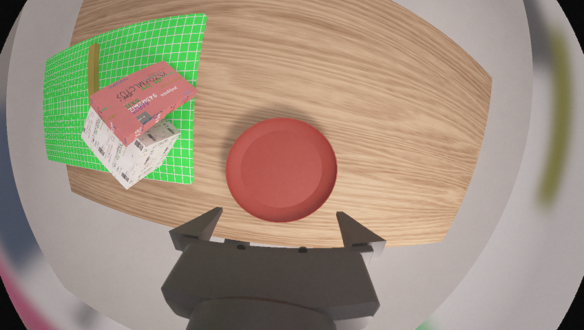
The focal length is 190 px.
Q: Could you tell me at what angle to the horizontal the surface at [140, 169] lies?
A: 90°.
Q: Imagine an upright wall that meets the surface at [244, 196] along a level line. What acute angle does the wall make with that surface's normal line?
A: 32°.
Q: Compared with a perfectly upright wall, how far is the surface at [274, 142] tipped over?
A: 90°.
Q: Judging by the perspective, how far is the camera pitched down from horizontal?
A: 71°.
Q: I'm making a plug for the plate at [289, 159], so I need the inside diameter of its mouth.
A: 18.1 cm.
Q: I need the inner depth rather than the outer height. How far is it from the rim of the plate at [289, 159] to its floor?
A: 1.7 cm.
